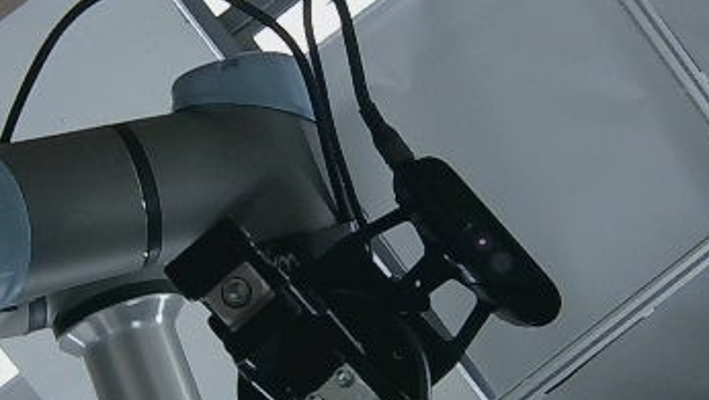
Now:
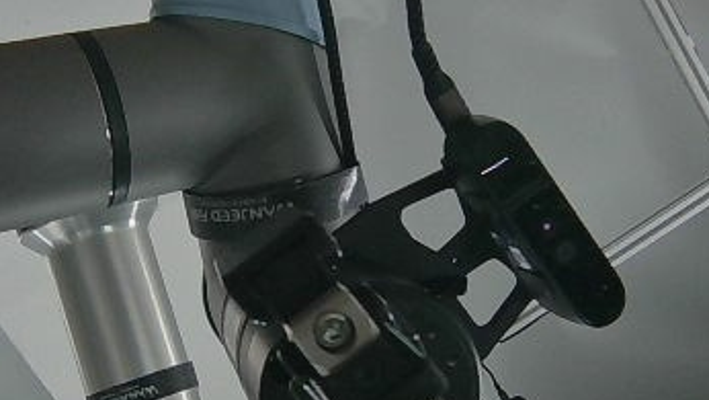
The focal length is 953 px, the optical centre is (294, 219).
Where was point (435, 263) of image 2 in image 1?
moved
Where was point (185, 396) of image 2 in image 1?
out of view
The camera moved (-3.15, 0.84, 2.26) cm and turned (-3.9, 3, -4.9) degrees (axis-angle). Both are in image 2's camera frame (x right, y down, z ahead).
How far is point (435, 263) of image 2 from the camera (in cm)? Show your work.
Match in image 1: it moved, so can't triangulate
Depth ≈ 36.2 cm
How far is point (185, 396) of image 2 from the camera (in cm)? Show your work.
Match in image 1: out of view, so can't triangulate
Depth ≈ 62.3 cm
